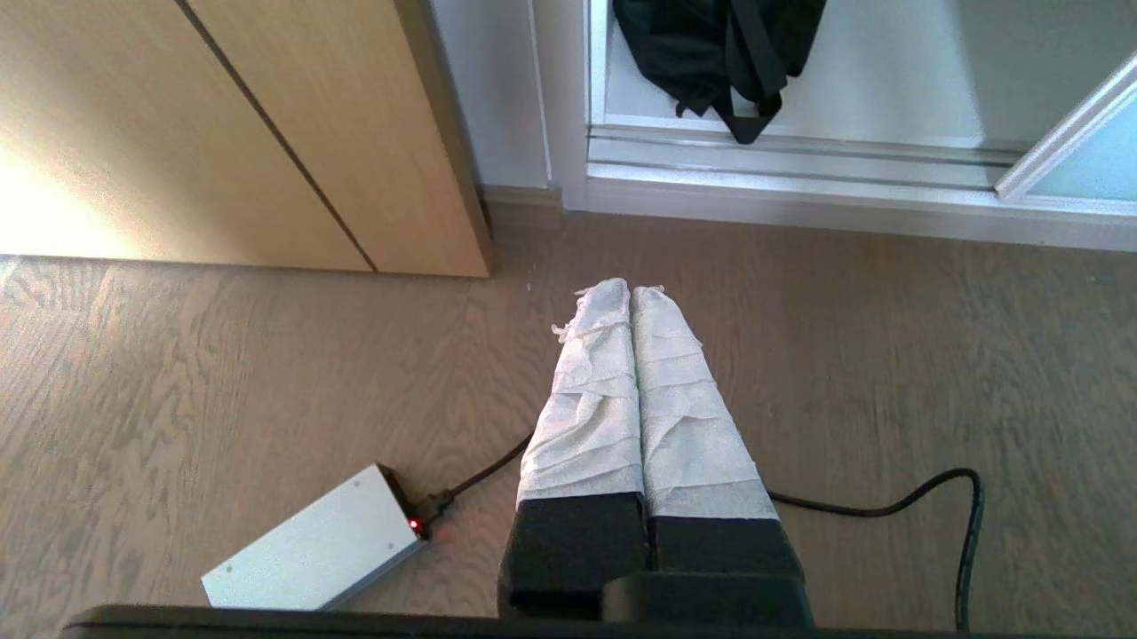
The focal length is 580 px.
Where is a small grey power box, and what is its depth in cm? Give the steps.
Location: (341, 542)
Endpoints: (287, 520), (341, 601)
Apparent size = √((341 − 287)² + (601 − 520)²) = 97 px
Physical size ≈ 10.6 cm
Depth = focal length × physical size / apparent size = 580 × 10.6 / 97 = 63.4 cm
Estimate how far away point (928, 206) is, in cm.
75.1
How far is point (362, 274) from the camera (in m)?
0.80
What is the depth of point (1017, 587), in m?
0.63
